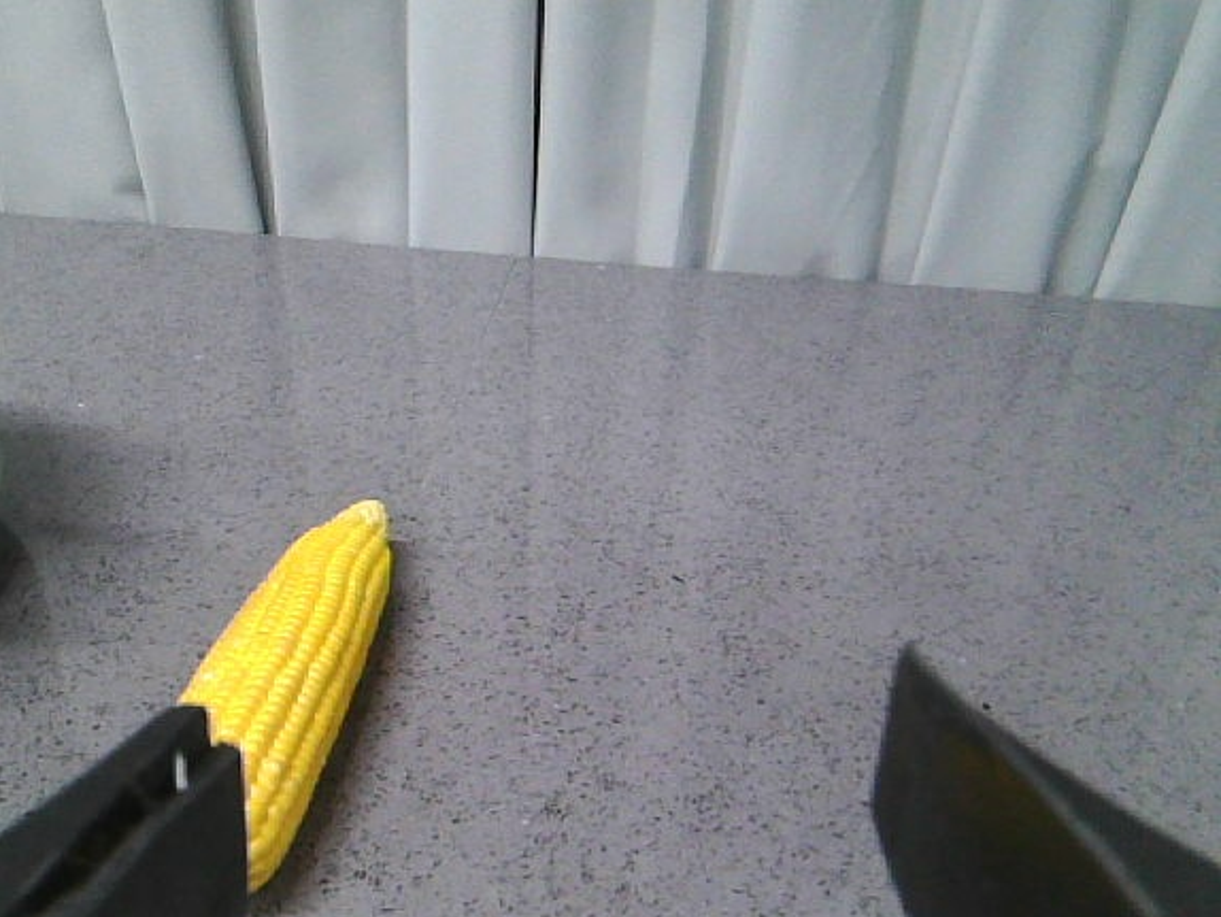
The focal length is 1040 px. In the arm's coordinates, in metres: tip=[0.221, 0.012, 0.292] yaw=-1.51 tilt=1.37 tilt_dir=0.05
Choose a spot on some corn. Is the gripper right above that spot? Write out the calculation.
Corn: at (281, 669)
Where the gripper would land: below the image
Error right in the image ~ -0.084 m
Error up in the image ~ 0.168 m
Image right, in the arm's axes = (cos(yaw), sin(yaw)) = (cos(-1.51), sin(-1.51)) = (0.061, -0.998)
Image up, in the arm's axes = (-sin(yaw), cos(yaw)) = (0.998, 0.061)
Move = error right * image right + error up * image up = -0.084 * (0.061, -0.998) + 0.168 * (0.998, 0.061) = (0.163, 0.094) m
New position = tip + move = (0.221, 0.012) + (0.163, 0.094) = (0.384, 0.106) m
Distance to move = sqrt(0.163**2 + 0.094**2) = 0.188 m
Lined up (within 0.02 m)? 0.188 >= 0.02, so no
